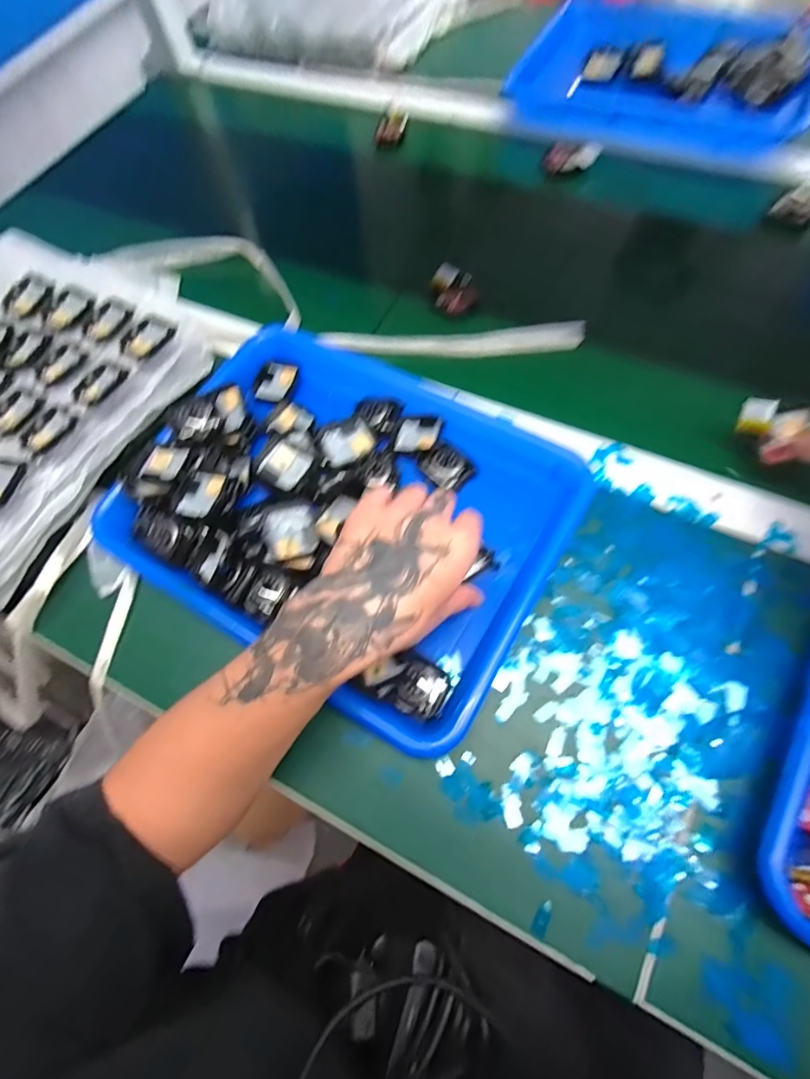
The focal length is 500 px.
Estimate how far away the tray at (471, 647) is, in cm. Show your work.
Edges: (116, 488), (476, 718)
Physical span: about 33.8 cm
Span in pixels = sqrt((476 - 116)^2 + (718 - 488)^2) = 427 px
Depth = focal length * physical span / span in pixels = 500 * 33.8 / 427 = 39.6 cm
